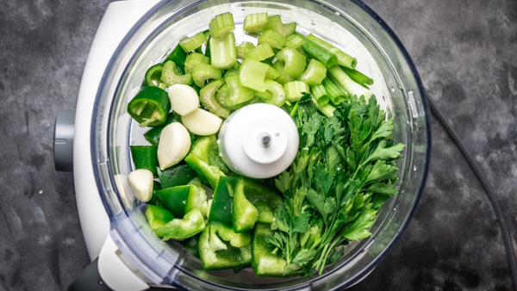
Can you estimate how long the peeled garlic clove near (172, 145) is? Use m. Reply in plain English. Somewhere around 0.027m.
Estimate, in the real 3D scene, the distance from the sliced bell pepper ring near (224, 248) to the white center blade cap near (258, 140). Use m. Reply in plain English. Just about 0.062m.
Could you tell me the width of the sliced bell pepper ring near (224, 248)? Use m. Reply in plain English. About 0.029m, judging by the image.
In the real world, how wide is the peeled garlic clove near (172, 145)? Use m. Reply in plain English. It measures about 0.017m.
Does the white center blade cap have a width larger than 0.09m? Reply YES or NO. NO
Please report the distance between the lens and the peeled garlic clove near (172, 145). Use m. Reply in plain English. That's 0.414m.
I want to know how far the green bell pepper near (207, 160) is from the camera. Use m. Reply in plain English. Its depth is about 0.423m.
